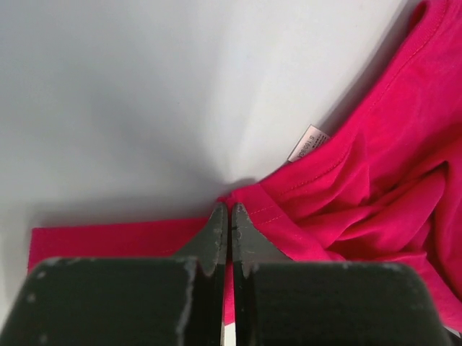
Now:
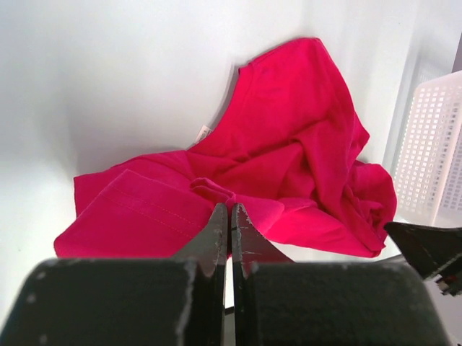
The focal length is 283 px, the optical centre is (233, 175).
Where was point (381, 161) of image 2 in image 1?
out of view
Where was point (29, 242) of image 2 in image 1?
out of view
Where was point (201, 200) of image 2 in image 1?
moved
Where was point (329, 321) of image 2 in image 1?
on the gripper
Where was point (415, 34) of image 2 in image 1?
out of view
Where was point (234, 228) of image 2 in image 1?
on the gripper
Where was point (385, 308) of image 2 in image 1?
on the gripper
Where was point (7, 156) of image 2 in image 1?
out of view
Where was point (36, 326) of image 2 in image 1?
on the gripper
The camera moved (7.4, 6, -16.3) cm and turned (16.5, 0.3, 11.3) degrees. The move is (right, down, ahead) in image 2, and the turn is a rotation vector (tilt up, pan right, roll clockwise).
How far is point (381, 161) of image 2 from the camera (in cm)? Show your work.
Same point in image 1: out of view, so can't triangulate
Depth by eye ~ 56.9 cm
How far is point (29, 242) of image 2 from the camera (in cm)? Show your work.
Same point in image 1: out of view, so can't triangulate
Depth by eye ~ 24.8 cm
